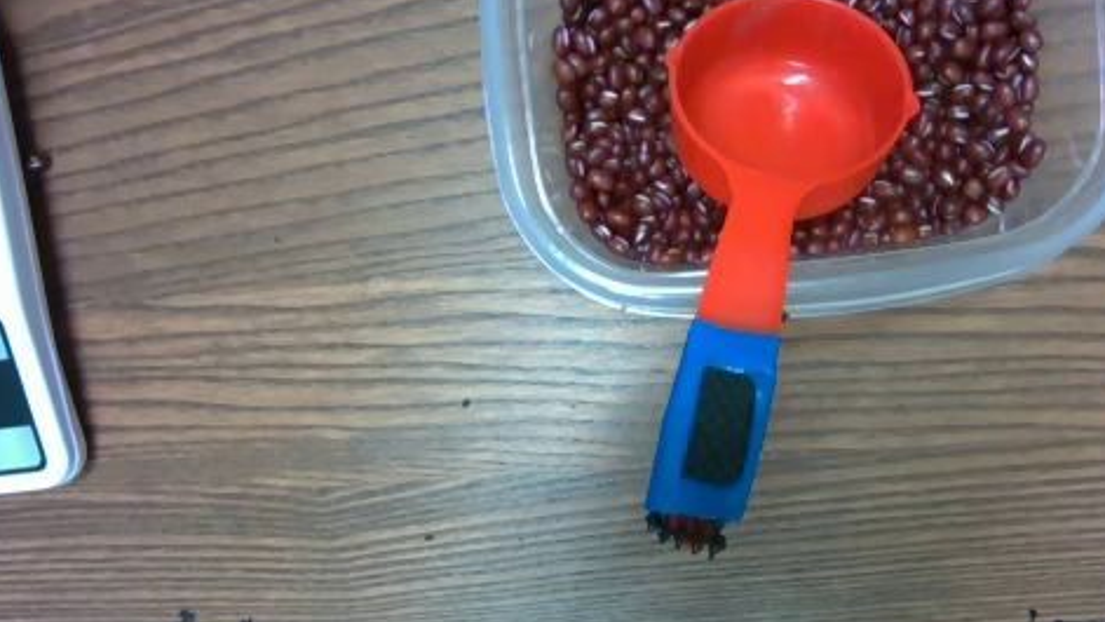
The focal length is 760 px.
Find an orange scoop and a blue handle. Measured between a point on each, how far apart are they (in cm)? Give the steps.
Orange scoop: at (794, 97), depth ≈ 22.5 cm
Blue handle: at (730, 357), depth ≈ 17.6 cm
Difference in the image plane ≈ 8.3 cm
Depth difference = 22.5 - 17.6 = 4.9 cm
Straight-line distance = sqrt(difference in the image plane^2 + depth difference^2) = sqrt(8.3^2 + 4.9^2) = 9.6 cm
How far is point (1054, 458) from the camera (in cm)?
25.9
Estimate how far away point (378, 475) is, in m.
0.275
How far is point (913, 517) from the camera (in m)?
0.264
